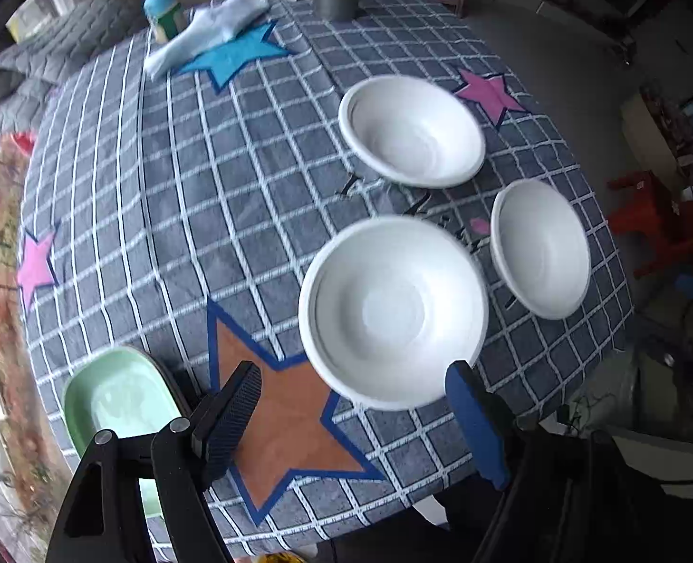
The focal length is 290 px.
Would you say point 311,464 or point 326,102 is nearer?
point 311,464

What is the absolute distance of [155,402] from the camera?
0.641ft

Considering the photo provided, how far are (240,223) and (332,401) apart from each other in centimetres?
16.7

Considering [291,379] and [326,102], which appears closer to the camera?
[291,379]

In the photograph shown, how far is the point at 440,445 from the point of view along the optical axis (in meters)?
0.214

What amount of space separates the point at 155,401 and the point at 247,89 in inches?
12.97

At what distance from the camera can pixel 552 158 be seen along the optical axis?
27.9 cm

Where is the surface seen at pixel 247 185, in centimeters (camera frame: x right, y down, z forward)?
(-9.0, -8.7, 24.5)

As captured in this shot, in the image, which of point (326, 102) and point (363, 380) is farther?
point (326, 102)

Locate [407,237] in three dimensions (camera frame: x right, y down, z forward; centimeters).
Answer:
(4.3, -3.2, 20.3)

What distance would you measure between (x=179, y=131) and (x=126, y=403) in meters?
0.279

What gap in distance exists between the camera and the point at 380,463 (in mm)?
209

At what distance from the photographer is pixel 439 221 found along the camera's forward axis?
0.824 ft

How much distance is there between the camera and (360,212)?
24.7 centimetres

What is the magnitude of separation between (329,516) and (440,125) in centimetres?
38.2

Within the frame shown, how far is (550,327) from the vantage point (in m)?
0.245

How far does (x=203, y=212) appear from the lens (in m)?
0.236

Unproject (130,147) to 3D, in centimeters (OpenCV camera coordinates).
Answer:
(-24.7, -15.5, 23.9)

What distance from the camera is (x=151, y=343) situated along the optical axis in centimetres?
21.3

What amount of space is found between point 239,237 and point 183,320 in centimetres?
8.6

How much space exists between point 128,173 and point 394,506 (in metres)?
0.423
